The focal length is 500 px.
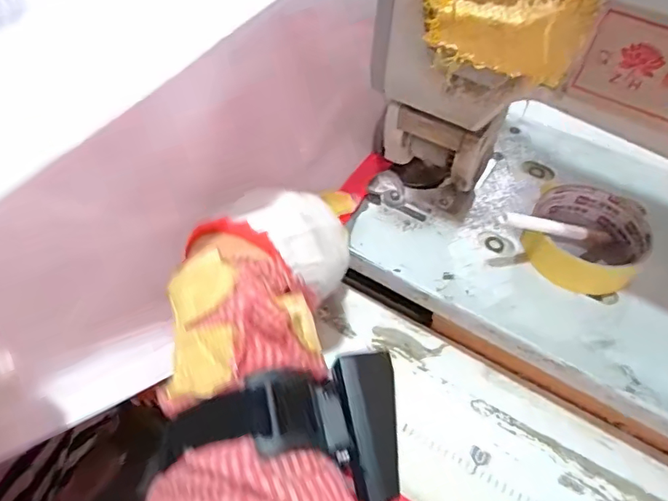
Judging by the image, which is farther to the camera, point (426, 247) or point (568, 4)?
point (426, 247)

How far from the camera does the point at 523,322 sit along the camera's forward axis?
335mm

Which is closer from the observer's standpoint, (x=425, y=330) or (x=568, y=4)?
(x=568, y=4)

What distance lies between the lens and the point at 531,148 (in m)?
0.450

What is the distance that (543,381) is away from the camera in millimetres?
363

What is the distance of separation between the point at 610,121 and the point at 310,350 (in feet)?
0.659

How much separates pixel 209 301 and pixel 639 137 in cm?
23.9

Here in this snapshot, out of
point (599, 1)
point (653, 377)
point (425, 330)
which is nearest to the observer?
point (599, 1)

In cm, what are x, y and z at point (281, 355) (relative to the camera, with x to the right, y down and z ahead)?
(-2.3, 4.6, 21.9)

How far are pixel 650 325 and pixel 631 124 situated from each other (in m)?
0.150

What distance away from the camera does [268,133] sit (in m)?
0.396

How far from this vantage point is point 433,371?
1.197 ft

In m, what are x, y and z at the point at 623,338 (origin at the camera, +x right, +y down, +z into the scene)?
(0.190, 0.058, 0.330)

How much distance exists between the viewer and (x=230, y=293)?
0.220 metres

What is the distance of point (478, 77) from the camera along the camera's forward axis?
10.92 inches

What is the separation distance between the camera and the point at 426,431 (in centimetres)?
33.8

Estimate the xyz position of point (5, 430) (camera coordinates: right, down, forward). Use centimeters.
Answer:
(-12.8, 7.0, 19.5)

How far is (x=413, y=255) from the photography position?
36.3cm

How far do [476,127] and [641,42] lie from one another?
0.103 m

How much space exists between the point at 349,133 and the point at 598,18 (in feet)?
0.727

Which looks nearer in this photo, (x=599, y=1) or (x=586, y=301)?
(x=599, y=1)

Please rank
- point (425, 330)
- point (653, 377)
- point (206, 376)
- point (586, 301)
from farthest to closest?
point (425, 330) → point (586, 301) → point (653, 377) → point (206, 376)

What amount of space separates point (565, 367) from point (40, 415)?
289mm
